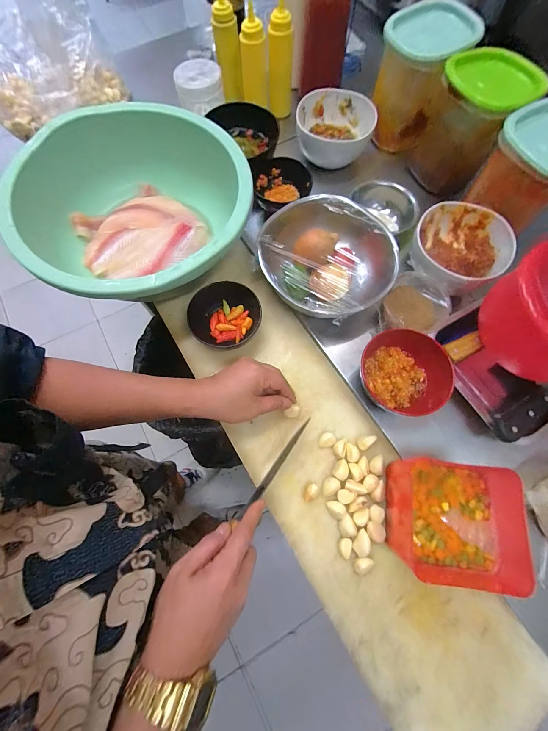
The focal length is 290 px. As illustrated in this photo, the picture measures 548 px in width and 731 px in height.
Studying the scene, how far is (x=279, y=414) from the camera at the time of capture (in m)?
0.442

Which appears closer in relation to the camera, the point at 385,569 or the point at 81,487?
the point at 81,487

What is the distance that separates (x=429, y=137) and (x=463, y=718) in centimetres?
85.2

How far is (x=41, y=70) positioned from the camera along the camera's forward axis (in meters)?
0.513

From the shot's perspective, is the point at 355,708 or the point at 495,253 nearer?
the point at 495,253

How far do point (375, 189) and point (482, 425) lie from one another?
446mm

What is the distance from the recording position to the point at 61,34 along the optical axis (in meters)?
0.483

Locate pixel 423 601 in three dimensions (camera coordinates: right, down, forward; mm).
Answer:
(187, 294, 359)

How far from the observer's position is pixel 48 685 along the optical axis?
0.192 meters

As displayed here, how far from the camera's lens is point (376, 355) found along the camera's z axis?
17.15 inches

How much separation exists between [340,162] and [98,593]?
74.1 centimetres

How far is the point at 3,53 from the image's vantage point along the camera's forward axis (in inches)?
18.83

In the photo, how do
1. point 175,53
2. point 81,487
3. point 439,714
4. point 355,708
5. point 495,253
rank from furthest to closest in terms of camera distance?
point 355,708
point 175,53
point 495,253
point 439,714
point 81,487

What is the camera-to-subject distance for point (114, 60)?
689 millimetres

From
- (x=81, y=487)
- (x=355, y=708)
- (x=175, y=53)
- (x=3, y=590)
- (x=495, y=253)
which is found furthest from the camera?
(x=355, y=708)

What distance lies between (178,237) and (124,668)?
21.54 inches

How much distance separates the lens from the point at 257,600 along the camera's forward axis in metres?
1.181

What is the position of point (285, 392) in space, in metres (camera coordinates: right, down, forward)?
(0.016, 0.037, 0.398)

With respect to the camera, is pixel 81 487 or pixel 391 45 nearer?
pixel 81 487

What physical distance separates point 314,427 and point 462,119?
56.6 cm

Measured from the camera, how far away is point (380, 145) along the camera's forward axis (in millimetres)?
599

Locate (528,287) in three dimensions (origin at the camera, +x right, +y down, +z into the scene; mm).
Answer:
(330, -101, 374)

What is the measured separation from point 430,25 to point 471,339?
0.521 m
